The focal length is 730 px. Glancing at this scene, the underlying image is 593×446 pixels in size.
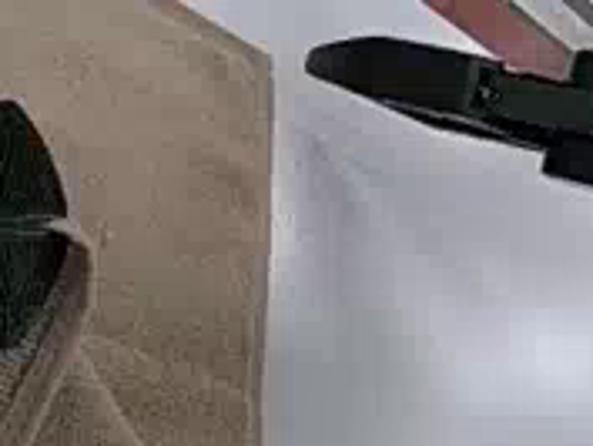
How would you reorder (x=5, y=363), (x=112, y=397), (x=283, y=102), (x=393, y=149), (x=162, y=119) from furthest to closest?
(x=393, y=149) → (x=283, y=102) → (x=162, y=119) → (x=112, y=397) → (x=5, y=363)

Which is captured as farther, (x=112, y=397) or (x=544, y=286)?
(x=544, y=286)

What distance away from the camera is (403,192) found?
456 mm

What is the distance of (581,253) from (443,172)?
173 millimetres

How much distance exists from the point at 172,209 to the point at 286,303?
0.069 meters

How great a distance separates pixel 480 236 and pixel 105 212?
0.951 ft

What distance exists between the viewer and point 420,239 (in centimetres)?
44.2

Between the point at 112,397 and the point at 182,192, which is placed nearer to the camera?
the point at 112,397

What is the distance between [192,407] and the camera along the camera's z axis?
10.65 inches

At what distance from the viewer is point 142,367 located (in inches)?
10.39

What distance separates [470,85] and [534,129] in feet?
0.110

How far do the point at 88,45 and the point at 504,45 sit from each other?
3228 millimetres

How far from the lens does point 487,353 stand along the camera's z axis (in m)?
0.432

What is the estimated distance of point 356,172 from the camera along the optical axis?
1.410 ft

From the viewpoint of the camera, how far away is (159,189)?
0.313 meters

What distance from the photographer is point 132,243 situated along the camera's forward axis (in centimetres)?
29.0

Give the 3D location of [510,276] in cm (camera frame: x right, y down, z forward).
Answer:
(14.8, 3.7, 49.7)

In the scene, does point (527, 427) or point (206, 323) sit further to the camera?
point (527, 427)

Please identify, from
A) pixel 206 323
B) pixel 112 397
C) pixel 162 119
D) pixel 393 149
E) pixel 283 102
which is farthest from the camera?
pixel 393 149

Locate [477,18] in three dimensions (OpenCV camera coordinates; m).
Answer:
(0.813, -0.919, 3.244)

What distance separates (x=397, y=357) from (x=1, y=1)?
24.8 cm

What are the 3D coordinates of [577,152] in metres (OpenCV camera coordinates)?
(0.117, -0.029, 0.298)

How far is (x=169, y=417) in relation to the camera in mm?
261
